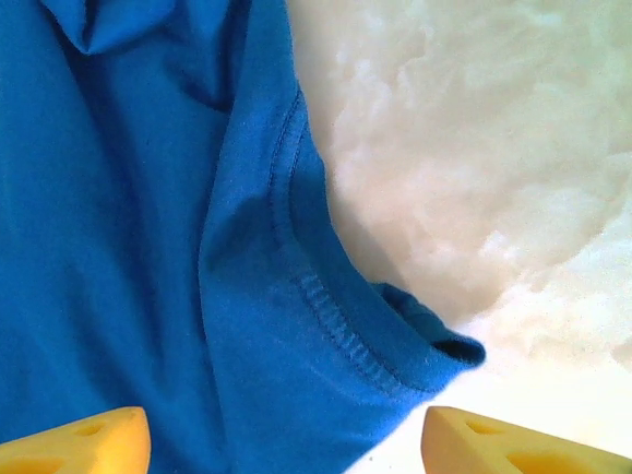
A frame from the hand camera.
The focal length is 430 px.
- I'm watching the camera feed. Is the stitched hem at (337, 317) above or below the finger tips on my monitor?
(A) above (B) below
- A
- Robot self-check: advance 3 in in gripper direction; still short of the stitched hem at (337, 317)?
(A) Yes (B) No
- B
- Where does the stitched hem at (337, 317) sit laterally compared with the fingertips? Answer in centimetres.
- Right by 1.9 cm.
